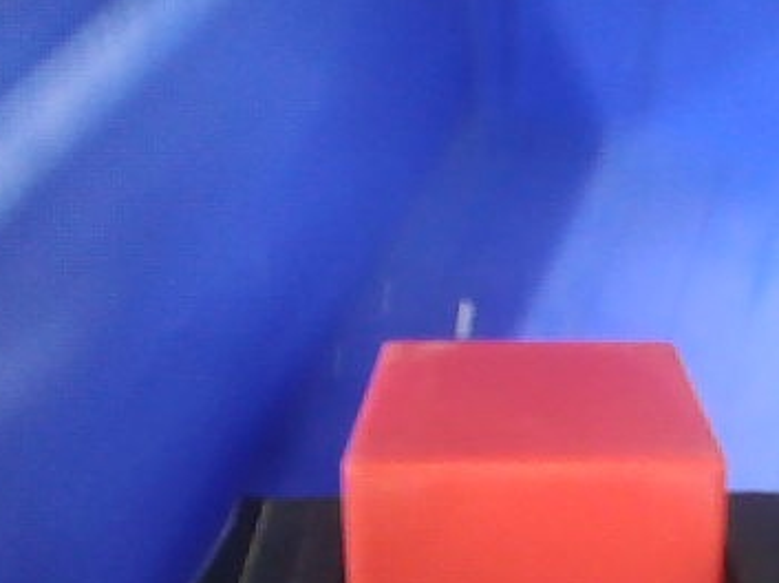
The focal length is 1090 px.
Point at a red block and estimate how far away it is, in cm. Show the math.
Pixel: (539, 504)
Edge pixels: (347, 564), (722, 564)
Size in the image = 722 - 347 = 375 px
Actual size ≈ 3.4 cm
Distance = focal length · actual size / size in the image = 1090 · 3.4 / 375 = 9.9 cm
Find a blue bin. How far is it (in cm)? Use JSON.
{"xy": [230, 85], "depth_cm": 32.6}
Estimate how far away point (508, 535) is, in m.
0.096
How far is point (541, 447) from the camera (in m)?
0.098
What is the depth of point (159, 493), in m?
0.339
